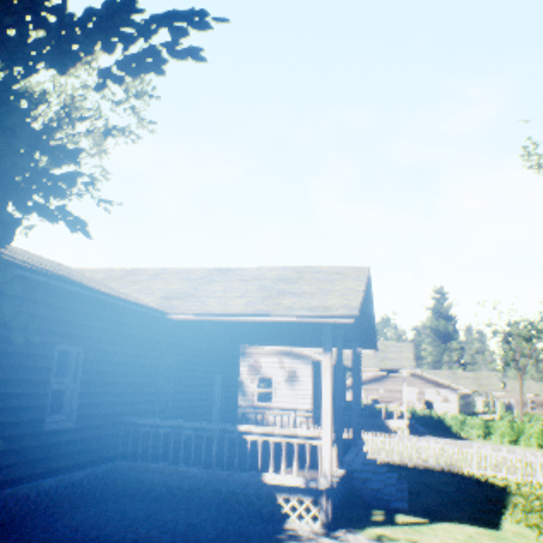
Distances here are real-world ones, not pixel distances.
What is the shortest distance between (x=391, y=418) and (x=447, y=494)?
82.1ft

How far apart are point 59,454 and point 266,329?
6.86 metres

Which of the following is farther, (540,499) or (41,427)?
(540,499)

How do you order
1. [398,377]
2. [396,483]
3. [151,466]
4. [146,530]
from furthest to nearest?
[398,377] → [396,483] → [151,466] → [146,530]

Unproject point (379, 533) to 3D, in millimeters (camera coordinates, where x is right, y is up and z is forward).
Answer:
(2177, -5396, 11985)

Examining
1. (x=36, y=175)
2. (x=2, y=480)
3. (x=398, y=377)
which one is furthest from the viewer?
(x=398, y=377)

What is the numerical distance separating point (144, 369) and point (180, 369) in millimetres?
2523

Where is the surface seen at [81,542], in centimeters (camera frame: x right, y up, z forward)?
(-307, -427, 890)

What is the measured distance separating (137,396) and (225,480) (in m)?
3.26

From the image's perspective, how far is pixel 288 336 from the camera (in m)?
18.1

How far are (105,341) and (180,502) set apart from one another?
385cm

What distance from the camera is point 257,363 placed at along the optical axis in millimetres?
31427

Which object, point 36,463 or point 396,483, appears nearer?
point 36,463

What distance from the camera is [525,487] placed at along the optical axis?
22.6 meters

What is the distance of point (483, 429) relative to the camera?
164ft

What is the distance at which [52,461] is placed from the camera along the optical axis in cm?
1058

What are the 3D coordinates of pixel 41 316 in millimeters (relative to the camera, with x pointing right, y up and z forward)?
(-4363, -807, 10171)

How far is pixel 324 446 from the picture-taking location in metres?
12.0

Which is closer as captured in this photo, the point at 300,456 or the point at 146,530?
the point at 146,530

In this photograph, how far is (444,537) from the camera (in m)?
12.6

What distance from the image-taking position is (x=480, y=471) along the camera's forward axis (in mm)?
24380

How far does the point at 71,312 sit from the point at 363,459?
10.0 metres

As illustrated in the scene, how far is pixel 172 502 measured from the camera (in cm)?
1206
